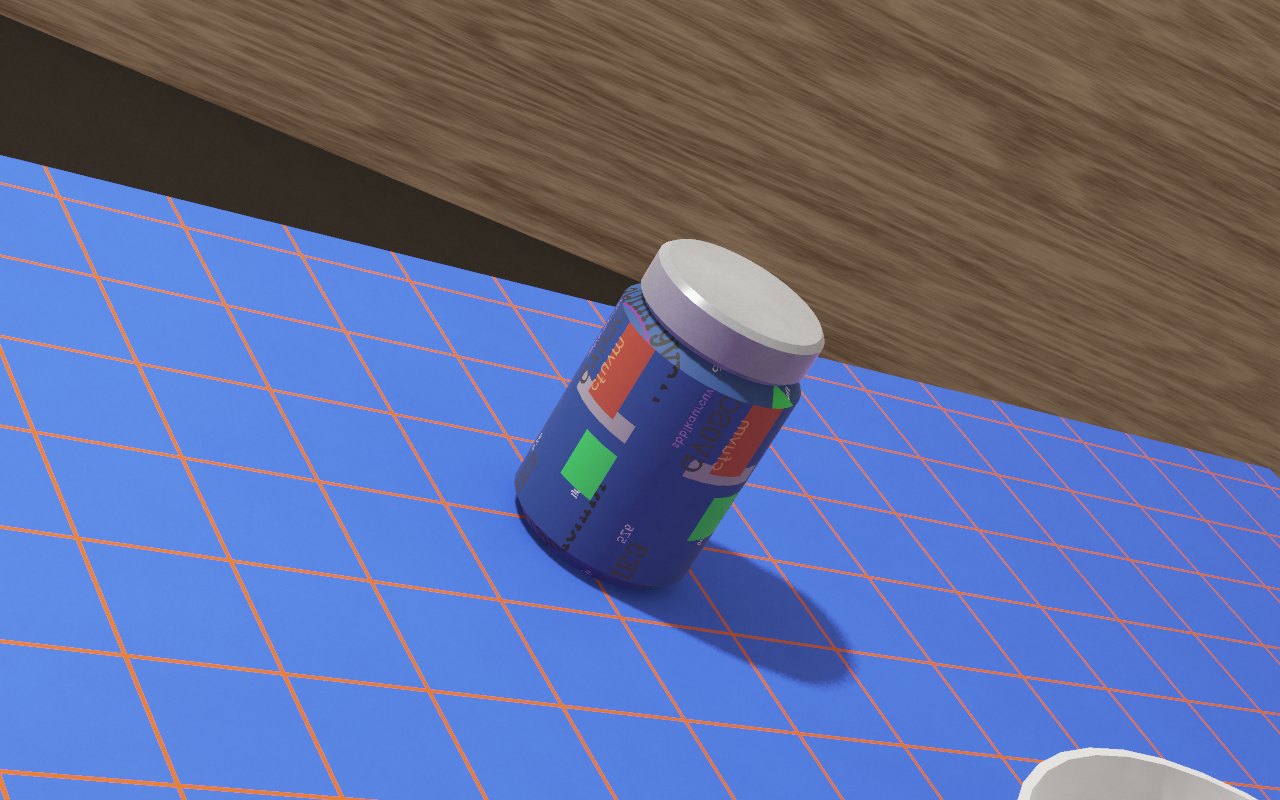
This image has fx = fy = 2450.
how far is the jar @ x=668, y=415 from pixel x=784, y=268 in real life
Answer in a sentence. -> The segment joining pixel x=784, y=268 and the jar @ x=668, y=415 has a length of 115.5 inches.
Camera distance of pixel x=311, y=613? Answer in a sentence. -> Pixel x=311, y=613 appears at a camera distance of 25.4 inches.
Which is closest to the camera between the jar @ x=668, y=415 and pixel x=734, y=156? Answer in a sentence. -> Looking at the jar @ x=668, y=415 and pixel x=734, y=156, the camera sits closer to the jar @ x=668, y=415.
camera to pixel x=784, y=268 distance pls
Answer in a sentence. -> The camera sees pixel x=784, y=268 at a depth of 142.9 inches.
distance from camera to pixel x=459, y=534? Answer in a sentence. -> Pixel x=459, y=534 has a depth from the camera of 28.4 inches.
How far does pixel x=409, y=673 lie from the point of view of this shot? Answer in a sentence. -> The z-distance from the camera to pixel x=409, y=673 is 25.4 inches.
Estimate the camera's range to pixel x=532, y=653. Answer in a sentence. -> The distance from the camera to pixel x=532, y=653 is 27.0 inches.
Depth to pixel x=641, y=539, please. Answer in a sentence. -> From where the picture was taken, pixel x=641, y=539 is about 28.7 inches away.
